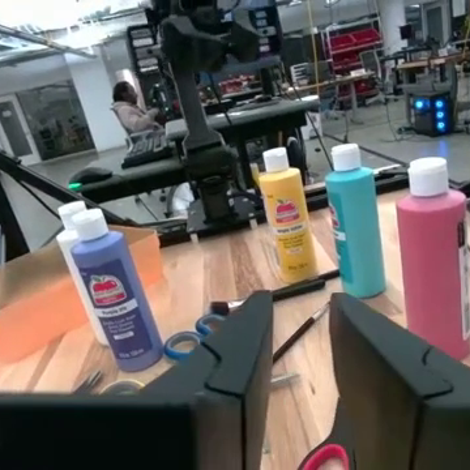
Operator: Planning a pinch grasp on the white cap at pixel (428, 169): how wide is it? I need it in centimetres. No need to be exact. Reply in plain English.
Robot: Something like 3 cm.
